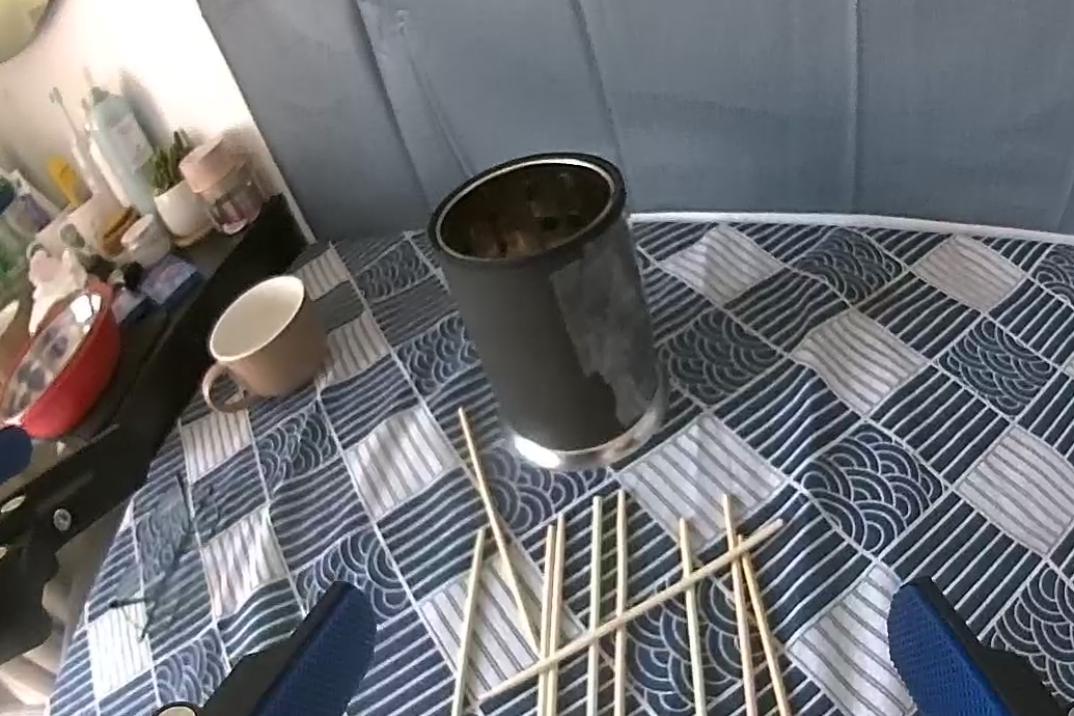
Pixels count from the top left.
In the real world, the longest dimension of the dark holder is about 19.7 cm.
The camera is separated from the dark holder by 32.0 cm.
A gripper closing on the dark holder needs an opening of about 10.0 cm.
